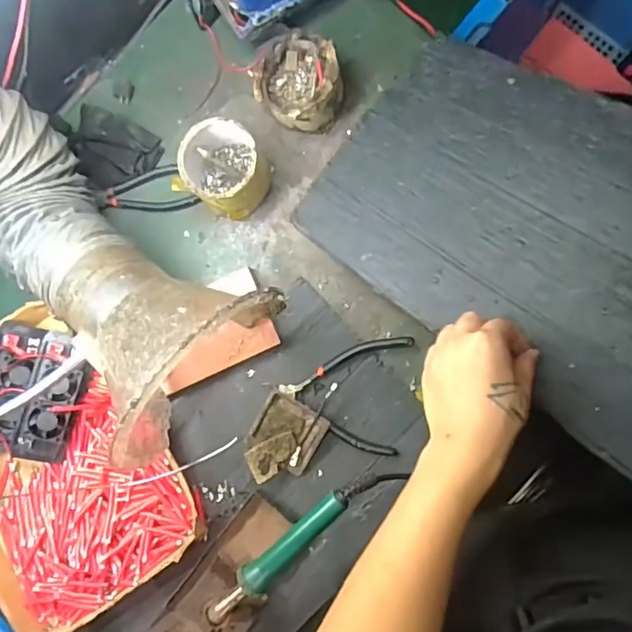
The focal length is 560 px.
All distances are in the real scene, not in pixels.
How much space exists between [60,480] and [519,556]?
0.477 m

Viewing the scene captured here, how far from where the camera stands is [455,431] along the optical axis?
40.7 centimetres

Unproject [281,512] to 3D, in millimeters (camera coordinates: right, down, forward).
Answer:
(-36, 211, 598)

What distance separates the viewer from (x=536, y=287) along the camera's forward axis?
19.68 inches

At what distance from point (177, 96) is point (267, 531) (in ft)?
1.614

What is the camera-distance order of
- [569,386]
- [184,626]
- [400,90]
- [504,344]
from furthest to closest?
[400,90] > [184,626] > [569,386] > [504,344]

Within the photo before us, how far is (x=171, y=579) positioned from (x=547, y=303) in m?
0.488

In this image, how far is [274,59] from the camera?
581mm

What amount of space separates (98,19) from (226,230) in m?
0.272

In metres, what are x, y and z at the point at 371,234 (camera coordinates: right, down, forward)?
(0.058, -0.085, 0.581)

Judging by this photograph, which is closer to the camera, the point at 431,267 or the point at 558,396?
the point at 558,396

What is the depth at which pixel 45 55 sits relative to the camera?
0.592 m

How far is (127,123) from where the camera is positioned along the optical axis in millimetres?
619

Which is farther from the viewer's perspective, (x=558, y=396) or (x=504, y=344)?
(x=558, y=396)

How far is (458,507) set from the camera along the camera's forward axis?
37.6 centimetres

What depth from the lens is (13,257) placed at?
532 millimetres

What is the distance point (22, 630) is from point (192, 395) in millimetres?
308

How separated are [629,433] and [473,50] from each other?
1.306 feet

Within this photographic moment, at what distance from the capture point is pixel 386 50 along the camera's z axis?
0.601 m

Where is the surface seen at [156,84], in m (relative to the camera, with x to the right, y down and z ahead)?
(-0.182, -0.264, 0.635)

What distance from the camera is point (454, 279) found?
0.536m

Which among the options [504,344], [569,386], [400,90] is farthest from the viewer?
[400,90]

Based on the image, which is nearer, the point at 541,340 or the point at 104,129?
the point at 541,340
